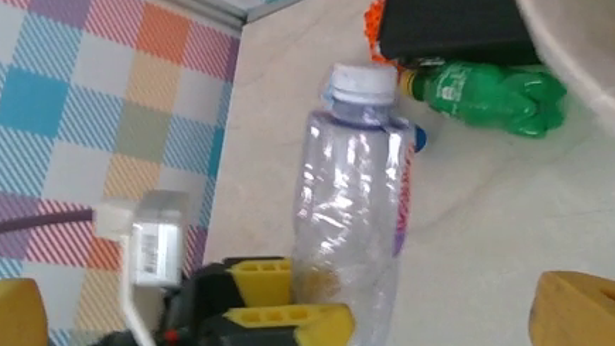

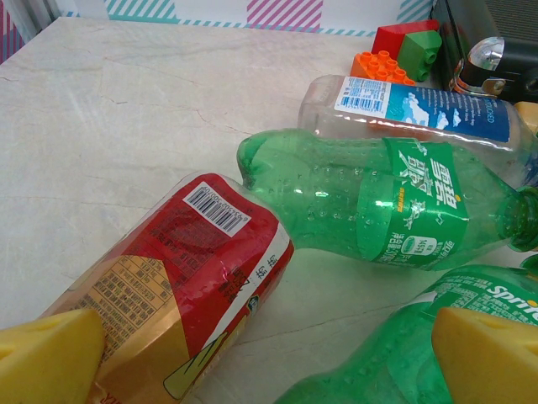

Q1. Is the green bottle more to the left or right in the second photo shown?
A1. right

